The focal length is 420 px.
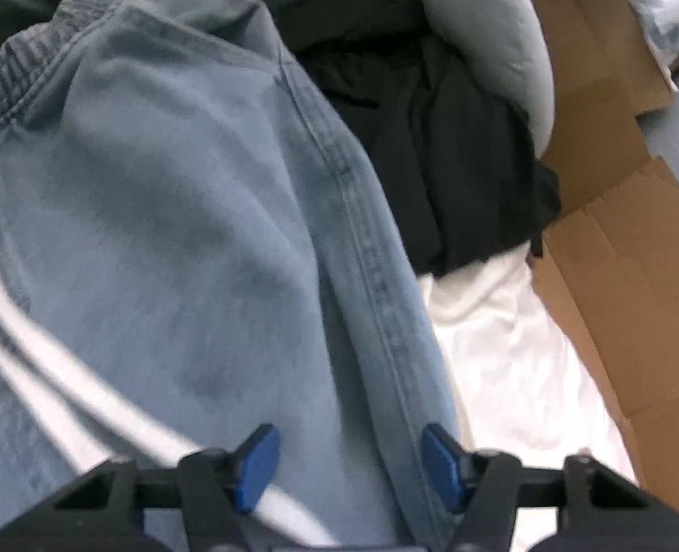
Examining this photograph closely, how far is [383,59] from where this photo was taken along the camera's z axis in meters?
0.282

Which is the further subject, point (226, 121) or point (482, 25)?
point (482, 25)

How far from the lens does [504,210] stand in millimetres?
297

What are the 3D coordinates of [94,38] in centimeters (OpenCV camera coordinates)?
(-12.7, -12.8, 16.4)

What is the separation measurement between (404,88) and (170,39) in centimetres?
16.6

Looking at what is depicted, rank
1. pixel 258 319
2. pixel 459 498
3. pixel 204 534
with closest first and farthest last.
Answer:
pixel 204 534 < pixel 459 498 < pixel 258 319

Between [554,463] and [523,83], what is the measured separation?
318 mm

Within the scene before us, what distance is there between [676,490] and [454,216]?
0.562 meters

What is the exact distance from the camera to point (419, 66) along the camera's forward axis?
28.6 centimetres

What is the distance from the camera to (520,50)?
0.276 m

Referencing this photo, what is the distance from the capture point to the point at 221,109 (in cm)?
17.5

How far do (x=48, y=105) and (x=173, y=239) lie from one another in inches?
4.52

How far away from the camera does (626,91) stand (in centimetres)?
39.9

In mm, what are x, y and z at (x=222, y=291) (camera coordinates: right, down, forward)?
(-47, 5, 163)

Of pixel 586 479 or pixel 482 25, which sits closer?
pixel 586 479

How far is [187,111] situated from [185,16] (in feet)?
0.241

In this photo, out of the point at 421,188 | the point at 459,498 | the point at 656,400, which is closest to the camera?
the point at 459,498

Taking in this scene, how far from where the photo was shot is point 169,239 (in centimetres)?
16.4

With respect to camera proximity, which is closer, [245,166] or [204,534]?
[204,534]

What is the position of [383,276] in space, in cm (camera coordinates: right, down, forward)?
(1.9, 0.0, 18.0)

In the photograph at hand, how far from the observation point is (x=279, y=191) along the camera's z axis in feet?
0.591

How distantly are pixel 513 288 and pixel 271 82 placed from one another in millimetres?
264

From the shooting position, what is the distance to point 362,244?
0.184 meters
